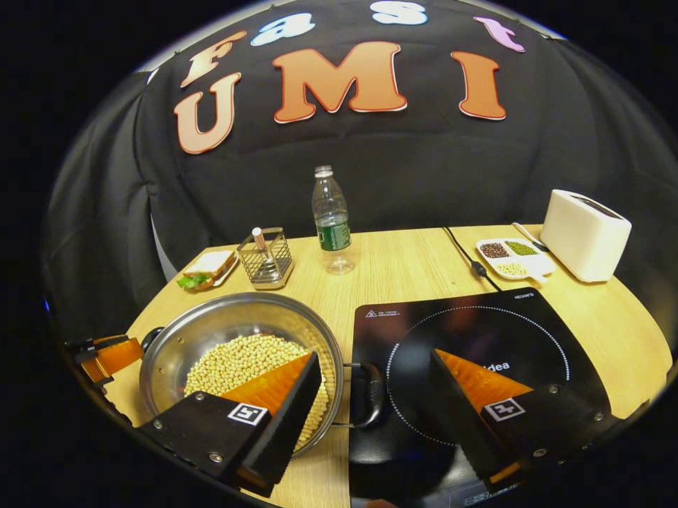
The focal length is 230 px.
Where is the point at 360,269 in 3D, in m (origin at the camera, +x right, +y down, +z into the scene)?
(0.045, 0.038, 0.479)

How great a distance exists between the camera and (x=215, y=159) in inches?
25.60

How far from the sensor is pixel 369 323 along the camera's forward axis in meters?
0.255

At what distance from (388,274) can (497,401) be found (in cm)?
38.5

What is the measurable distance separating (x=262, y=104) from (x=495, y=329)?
2.707 ft

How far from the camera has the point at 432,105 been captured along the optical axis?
0.484 metres

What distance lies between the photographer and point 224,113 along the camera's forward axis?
541mm

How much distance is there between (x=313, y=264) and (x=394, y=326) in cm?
32.1

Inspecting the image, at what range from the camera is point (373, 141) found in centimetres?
58.0

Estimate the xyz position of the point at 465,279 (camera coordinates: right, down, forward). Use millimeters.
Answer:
(237, 55, 378)

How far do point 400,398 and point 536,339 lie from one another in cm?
17.7

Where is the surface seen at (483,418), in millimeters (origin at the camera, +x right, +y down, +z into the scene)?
(56, 77, 54)

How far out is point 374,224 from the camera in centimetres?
74.0

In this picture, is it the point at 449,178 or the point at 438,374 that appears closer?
the point at 438,374

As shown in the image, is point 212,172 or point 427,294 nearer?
point 427,294

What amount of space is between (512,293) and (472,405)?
26.2cm

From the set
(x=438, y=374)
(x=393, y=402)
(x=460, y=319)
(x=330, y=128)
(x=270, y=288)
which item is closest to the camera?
(x=438, y=374)

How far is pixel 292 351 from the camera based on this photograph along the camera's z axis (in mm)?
267

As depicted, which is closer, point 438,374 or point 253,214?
point 438,374

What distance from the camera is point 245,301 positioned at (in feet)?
0.992

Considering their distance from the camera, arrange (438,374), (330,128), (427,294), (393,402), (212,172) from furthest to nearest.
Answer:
(212,172), (330,128), (427,294), (393,402), (438,374)

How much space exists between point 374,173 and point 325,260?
36.2 cm

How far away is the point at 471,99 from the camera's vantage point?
1.444 feet
